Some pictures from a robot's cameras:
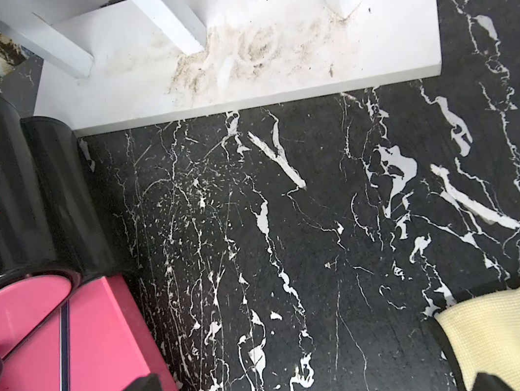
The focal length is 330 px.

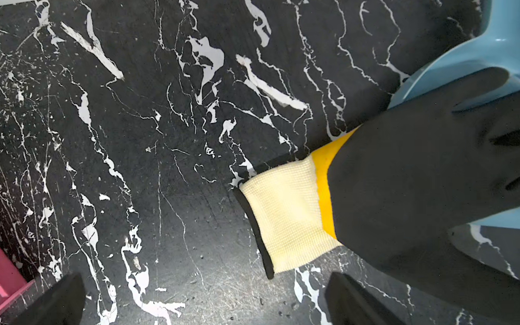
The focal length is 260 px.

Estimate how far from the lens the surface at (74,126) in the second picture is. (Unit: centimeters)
approx. 21.5 cm
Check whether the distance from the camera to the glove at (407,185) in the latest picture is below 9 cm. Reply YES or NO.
NO
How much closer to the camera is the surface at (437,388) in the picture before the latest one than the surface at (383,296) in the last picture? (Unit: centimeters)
3.9 cm
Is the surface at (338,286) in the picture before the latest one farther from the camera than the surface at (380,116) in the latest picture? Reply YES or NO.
YES
